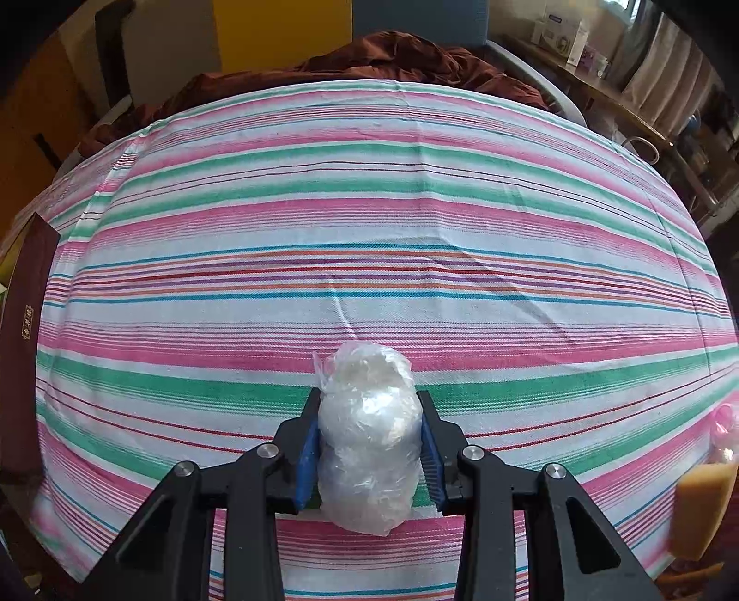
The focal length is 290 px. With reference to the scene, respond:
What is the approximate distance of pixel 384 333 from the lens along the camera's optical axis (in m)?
0.135

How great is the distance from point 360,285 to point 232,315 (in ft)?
0.226

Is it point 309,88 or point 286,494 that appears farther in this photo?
point 309,88

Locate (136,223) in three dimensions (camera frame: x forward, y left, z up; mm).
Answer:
(162, 187, 81)

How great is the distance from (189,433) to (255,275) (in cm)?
9.1

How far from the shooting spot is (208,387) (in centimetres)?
12.2

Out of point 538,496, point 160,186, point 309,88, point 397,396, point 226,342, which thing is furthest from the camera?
point 309,88

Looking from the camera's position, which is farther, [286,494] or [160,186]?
[160,186]

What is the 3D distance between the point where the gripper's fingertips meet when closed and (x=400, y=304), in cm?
5.0

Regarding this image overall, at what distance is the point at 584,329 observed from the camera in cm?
13.7

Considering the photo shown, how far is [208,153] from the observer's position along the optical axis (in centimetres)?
19.0

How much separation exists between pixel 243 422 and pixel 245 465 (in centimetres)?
5.5

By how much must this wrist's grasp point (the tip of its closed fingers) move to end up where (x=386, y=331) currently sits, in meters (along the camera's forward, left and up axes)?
(0.006, -0.008, 0.033)

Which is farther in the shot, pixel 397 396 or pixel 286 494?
pixel 397 396

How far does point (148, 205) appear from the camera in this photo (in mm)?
168

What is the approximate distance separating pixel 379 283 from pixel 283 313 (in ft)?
0.167

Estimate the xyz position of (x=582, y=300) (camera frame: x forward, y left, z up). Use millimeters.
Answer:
(145, -138, 15)

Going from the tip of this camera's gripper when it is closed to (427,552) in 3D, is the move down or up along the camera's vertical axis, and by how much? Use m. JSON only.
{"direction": "down", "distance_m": 0.066}

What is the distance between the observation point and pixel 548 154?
0.203 m

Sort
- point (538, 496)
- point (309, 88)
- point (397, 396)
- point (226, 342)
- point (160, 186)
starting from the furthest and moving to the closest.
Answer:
point (309, 88), point (160, 186), point (226, 342), point (397, 396), point (538, 496)

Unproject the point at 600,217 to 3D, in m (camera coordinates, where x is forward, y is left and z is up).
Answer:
(0.175, -0.206, 0.094)

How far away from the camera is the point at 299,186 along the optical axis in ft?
0.559

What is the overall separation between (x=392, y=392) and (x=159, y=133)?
1.289ft

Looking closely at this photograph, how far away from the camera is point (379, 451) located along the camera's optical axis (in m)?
0.088

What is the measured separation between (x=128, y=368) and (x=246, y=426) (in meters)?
0.088

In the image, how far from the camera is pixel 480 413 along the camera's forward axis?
0.398 ft

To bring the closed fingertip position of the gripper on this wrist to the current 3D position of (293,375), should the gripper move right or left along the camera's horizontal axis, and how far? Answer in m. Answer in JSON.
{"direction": "left", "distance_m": 0.035}
